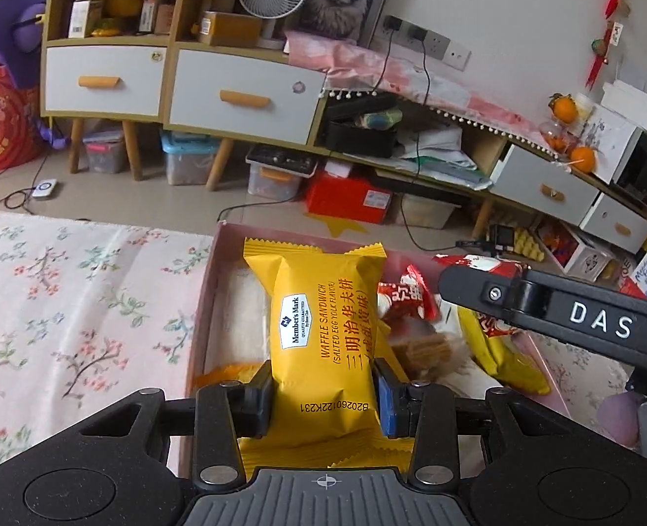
camera to the pink box at column 210, row 292 distance pls
Answer: 22.0 cm
In three-dimensional space, how far apart are the spot at pixel column 537, row 46 and the pink box at column 210, row 292?
Answer: 139.6 cm
What's the distance from my viewpoint to the spot at pixel column 58, row 350?
Answer: 19.5 cm
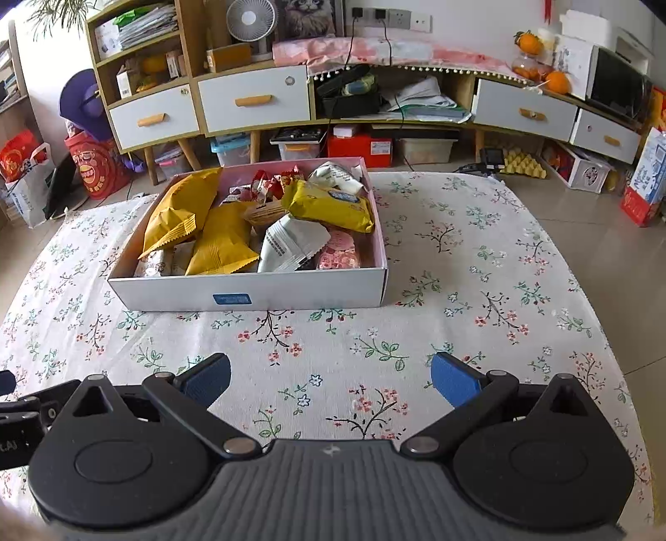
camera to the white cardboard box at column 249, row 298 distance pls
Answer: 25.0 cm
In three-dimensional space, how far apart are the table at column 478, row 271 and the spot at pixel column 175, row 359?
Answer: 29.6 cm
What's the distance from my viewpoint to the table at column 478, row 271?
Answer: 28.8 cm
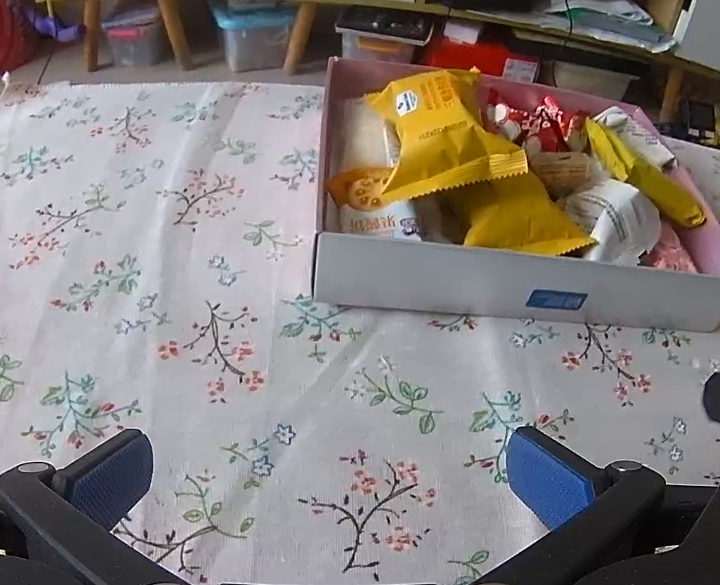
camera to the spot at pixel column 33, row 157 distance pls
Answer: 35.3 cm
In three-dimensional space, how far apart are the white cardboard box at column 519, row 294 and the spot at pixel column 603, row 310?
Answer: 5.3 cm
What's the distance from my viewpoint to the spot at pixel column 346, row 47?
Answer: 108.1 cm
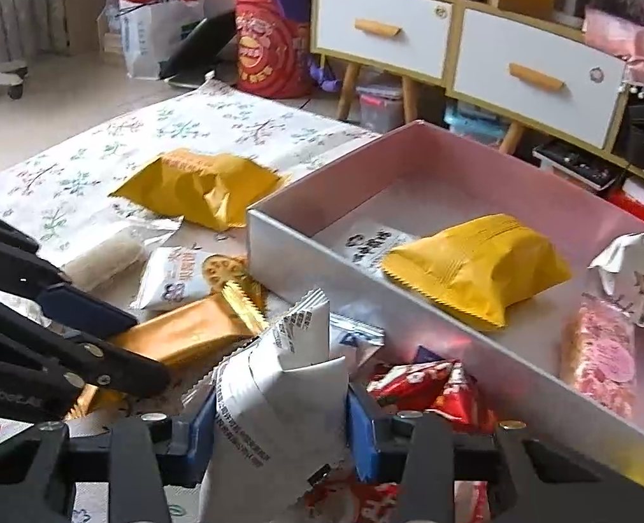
camera to the spot at pixel column 135, row 428 distance pls
Answer: 8.7 cm
In three-dimensional space, how far apart are the spot at pixel column 225, row 484 and the white pouch at column 277, row 394?
Answer: 3.1 cm
What's the distance from my viewpoint to the spot at pixel column 282, row 266?
Answer: 25.0 cm
